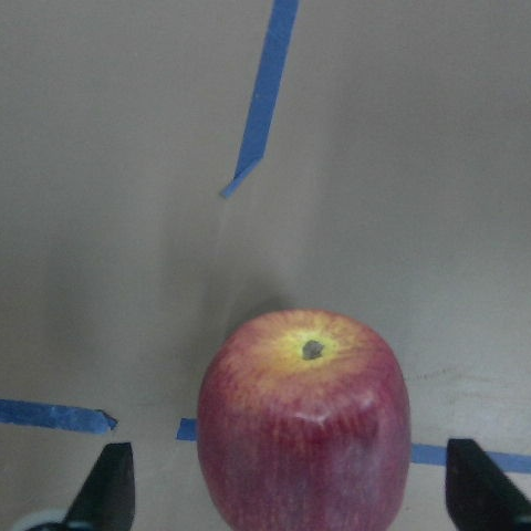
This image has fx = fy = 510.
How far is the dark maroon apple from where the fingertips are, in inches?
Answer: About 0.5 inches straight-line.
